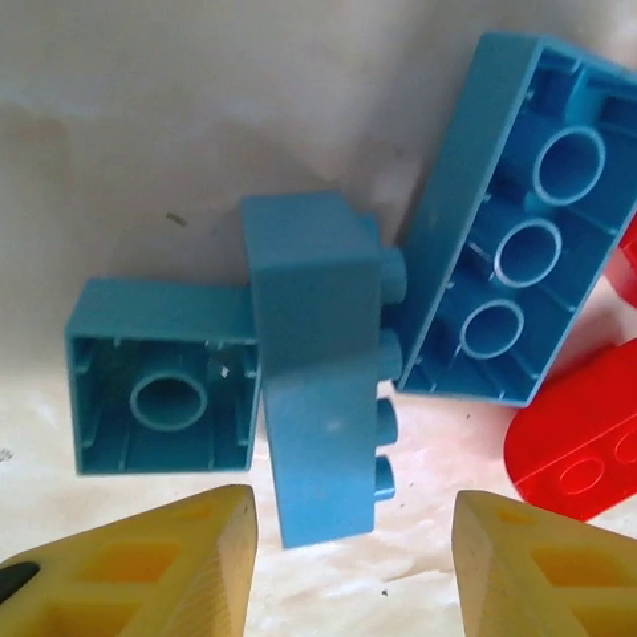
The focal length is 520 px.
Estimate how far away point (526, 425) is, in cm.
13.2
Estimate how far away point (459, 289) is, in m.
0.097
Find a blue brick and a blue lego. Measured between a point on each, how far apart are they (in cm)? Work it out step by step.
Blue brick: at (324, 275), depth ≈ 7.6 cm
Blue lego: at (560, 138), depth ≈ 8.6 cm
Difference in the image plane ≈ 4.5 cm
Depth difference = 8.6 − 7.6 = 1.0 cm
Straight-line distance = √(difference in the image plane² + depth difference²) = √(4.5² + 1.0²) = 4.6 cm
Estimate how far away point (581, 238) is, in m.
0.095
